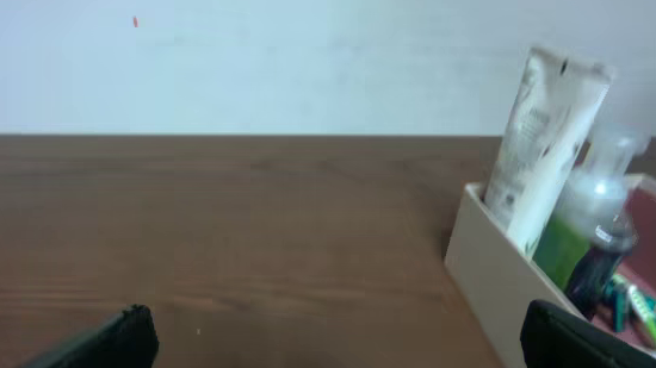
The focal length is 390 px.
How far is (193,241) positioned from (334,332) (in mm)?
180

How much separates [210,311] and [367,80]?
1.337 ft

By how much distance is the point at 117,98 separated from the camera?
576 millimetres

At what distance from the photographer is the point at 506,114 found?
0.641 metres

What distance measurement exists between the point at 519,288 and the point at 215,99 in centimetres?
48.6

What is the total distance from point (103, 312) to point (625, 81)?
78.9cm

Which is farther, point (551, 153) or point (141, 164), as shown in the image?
point (141, 164)

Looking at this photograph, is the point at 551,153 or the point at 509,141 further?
the point at 509,141

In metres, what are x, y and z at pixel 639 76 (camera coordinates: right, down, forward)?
(0.509, -0.175, 0.623)

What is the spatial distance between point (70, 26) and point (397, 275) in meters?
0.533

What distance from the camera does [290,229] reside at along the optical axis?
425 millimetres

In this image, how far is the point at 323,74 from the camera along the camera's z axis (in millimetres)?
581

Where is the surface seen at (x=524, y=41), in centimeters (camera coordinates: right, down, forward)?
(29.4, -21.5, 57.7)

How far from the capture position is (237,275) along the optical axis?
0.362 meters

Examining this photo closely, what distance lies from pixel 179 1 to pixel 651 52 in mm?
715

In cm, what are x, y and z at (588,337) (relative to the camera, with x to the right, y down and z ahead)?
(4.9, 2.9, 7.2)

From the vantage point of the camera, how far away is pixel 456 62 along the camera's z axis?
0.586m

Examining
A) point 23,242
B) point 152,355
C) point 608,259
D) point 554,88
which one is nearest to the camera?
point 152,355

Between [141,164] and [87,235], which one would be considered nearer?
[87,235]

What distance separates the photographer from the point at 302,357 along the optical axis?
11.48 inches

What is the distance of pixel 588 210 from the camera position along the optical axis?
0.904ft

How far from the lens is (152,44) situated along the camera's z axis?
540 millimetres

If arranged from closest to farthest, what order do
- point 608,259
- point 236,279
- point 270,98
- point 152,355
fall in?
point 152,355, point 608,259, point 236,279, point 270,98
